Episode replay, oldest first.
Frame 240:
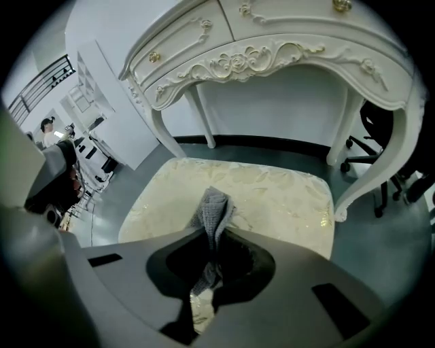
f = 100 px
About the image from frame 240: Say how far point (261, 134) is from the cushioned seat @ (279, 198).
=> roughly 706 mm
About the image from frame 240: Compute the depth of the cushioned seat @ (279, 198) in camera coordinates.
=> roughly 108 mm
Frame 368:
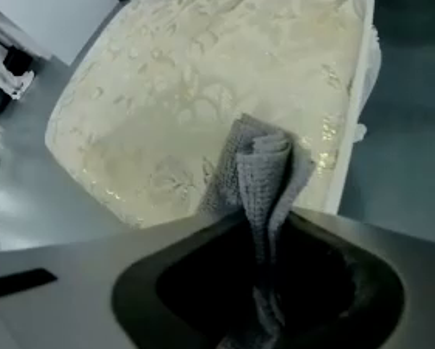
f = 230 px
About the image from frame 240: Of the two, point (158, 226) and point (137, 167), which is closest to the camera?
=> point (158, 226)
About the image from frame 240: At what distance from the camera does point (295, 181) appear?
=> roughly 113 mm
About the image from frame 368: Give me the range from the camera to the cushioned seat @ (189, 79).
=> roughly 167 mm
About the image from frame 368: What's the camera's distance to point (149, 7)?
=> roughly 235 mm
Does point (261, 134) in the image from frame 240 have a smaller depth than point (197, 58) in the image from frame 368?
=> no
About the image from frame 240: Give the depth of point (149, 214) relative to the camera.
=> roughly 150 mm
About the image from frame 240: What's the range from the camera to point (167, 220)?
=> roughly 135 mm
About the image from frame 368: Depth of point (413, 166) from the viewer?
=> roughly 411 mm
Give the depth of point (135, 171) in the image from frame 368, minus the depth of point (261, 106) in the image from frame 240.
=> -348 mm
